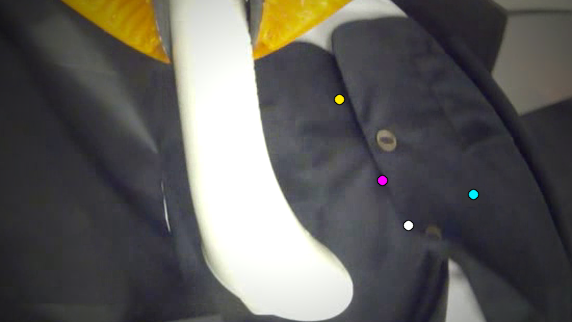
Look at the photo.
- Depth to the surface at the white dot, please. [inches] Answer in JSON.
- {"value_in": 12.8}
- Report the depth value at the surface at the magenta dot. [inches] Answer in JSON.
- {"value_in": 13.7}
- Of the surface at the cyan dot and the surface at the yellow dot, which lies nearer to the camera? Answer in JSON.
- {"value": "surface at the cyan dot"}
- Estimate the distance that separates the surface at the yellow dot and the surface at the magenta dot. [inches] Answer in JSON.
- {"value_in": 4.7}
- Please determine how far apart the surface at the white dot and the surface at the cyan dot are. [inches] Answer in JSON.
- {"value_in": 3.6}
